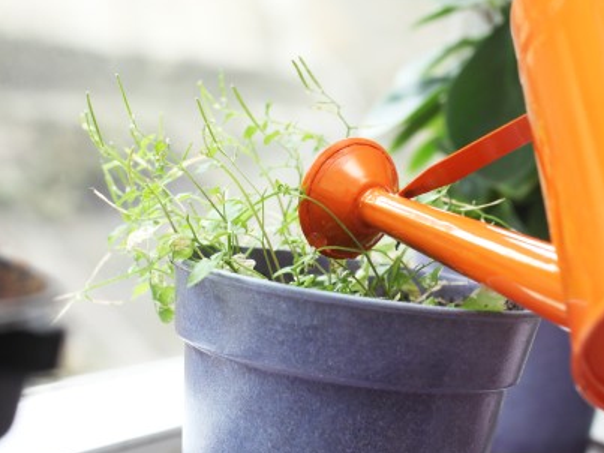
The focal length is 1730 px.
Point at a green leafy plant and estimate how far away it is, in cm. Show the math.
Pixel: (240, 204)
Edge pixels: (84, 126), (501, 300)
Size in pixels = sqrt((501 - 84)**2 + (300 - 126)**2) = 452 px
Physical size ~ 16.1 cm
Distance from the camera = focal length * physical size / size in pixels = 1730 * 16.1 / 452 = 61.6 cm
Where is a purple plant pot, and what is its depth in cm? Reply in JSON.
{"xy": [546, 407], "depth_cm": 88.7}
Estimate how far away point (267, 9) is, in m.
0.954
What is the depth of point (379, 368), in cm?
54.9
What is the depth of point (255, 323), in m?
0.555
